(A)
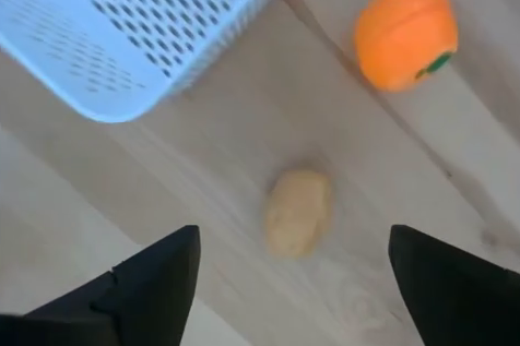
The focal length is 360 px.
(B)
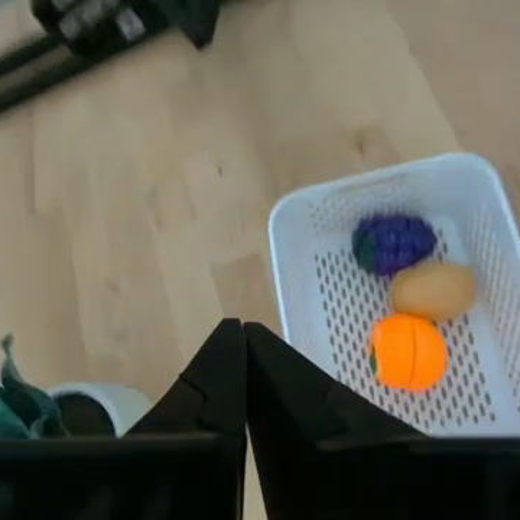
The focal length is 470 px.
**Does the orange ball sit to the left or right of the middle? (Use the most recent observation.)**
right

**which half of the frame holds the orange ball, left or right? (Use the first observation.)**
right

